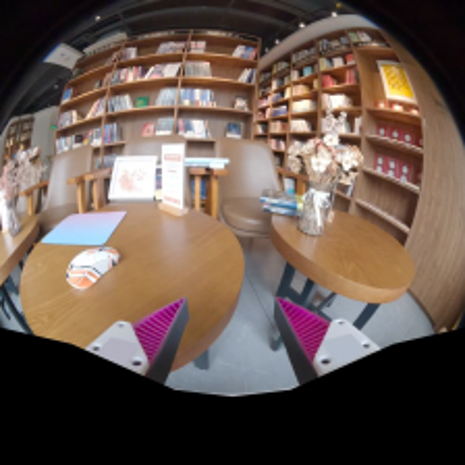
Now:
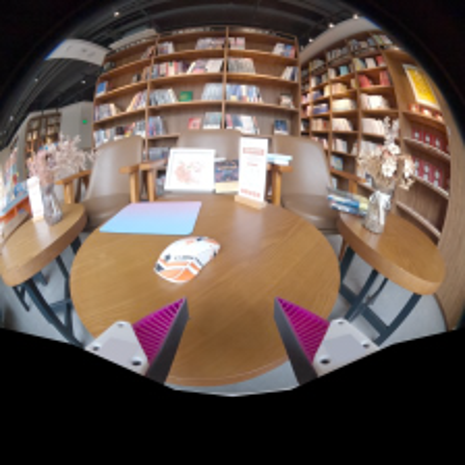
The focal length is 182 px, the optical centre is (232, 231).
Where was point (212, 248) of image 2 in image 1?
[110, 257]
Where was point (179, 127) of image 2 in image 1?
[133, 133]
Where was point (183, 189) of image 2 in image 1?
[125, 198]
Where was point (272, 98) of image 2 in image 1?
[228, 101]
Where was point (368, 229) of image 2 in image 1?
[303, 231]
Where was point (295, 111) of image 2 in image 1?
[249, 113]
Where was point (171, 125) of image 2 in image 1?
[126, 131]
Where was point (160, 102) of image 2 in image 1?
[117, 109]
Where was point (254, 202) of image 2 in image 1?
[174, 209]
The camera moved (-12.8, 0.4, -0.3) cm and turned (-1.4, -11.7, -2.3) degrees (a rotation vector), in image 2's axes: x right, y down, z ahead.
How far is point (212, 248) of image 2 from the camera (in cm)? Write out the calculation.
Match in image 1: (110, 257)
Lens distortion: too large to triangulate
Depth by eye ≈ 31.7 cm
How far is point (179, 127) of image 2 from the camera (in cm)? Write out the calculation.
Match in image 1: (133, 133)
Lens distortion: too large to triangulate
Depth by eye ≈ 191.3 cm
